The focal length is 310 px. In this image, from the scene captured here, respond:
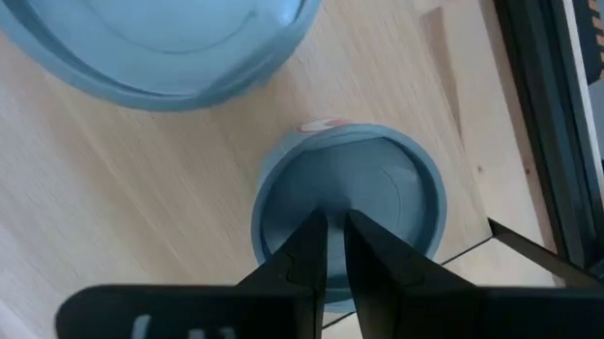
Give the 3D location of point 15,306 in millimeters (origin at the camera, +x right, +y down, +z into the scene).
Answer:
(-119, 57, 130)

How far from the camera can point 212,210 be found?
132 mm

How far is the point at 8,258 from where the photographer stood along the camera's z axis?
0.12 meters

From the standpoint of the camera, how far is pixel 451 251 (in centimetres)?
15.0

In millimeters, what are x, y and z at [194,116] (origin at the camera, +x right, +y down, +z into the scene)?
(-42, -21, 123)

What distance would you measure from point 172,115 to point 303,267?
3.39 inches

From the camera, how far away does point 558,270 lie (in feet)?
0.40

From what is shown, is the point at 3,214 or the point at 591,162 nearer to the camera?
the point at 3,214

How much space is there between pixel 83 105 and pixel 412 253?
0.407 feet

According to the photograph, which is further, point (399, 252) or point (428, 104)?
point (428, 104)

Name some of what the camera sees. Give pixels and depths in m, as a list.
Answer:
- short can (351, 202): 0.111 m

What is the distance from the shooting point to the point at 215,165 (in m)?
0.13

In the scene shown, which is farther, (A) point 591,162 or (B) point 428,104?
(A) point 591,162

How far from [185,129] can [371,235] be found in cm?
8.3

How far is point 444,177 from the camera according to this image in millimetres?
142

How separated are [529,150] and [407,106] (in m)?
0.11

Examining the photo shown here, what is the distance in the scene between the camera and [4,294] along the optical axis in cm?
12.8

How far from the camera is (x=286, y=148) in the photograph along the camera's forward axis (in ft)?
0.36
